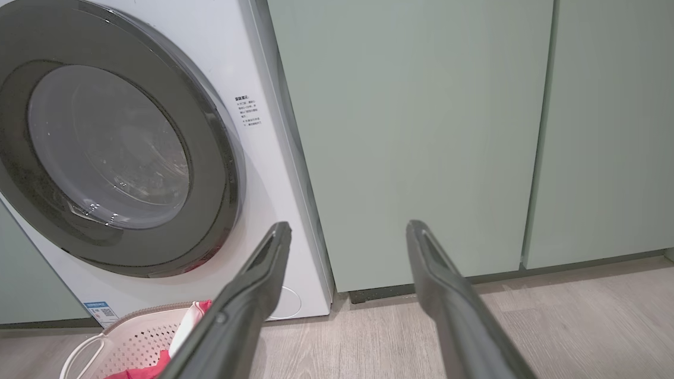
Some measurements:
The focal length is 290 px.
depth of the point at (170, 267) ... 586 mm
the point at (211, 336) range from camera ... 65 mm
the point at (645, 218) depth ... 566 mm
